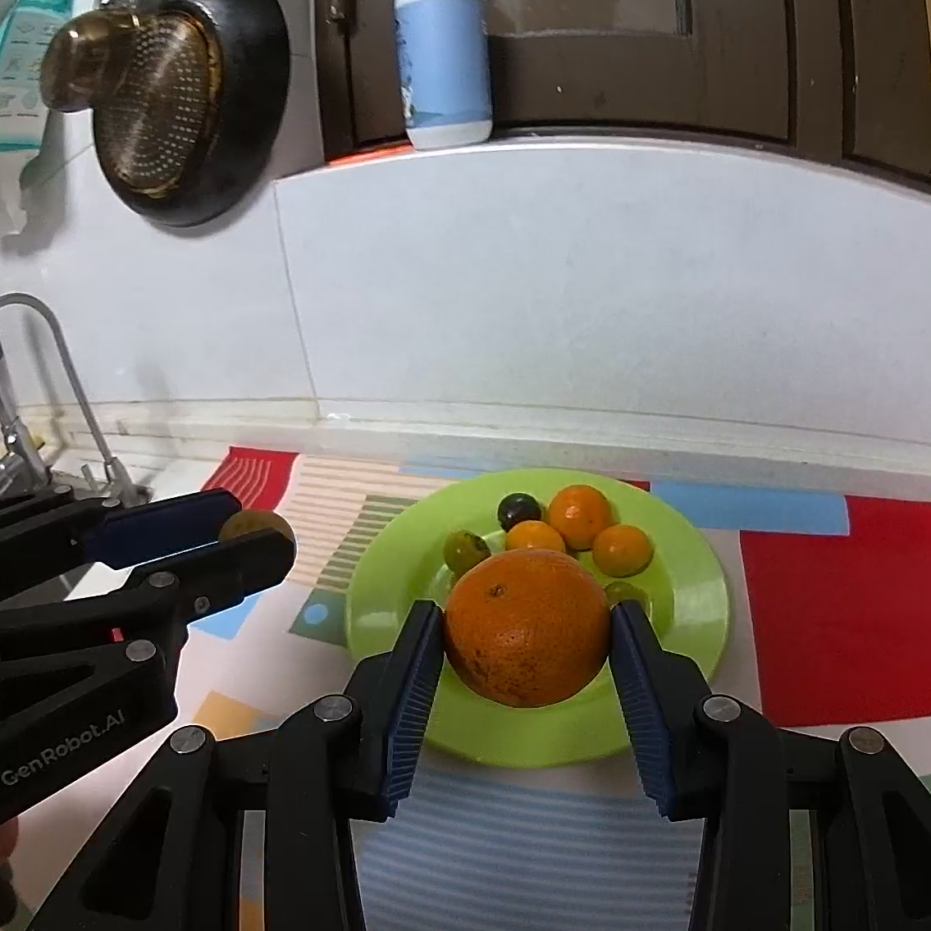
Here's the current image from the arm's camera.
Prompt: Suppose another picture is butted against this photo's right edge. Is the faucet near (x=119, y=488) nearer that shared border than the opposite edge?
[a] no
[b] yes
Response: [a] no

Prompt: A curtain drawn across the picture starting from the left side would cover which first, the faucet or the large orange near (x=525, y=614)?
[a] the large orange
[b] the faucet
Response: [b] the faucet

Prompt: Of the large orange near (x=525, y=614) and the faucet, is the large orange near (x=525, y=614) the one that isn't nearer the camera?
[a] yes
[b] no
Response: [b] no

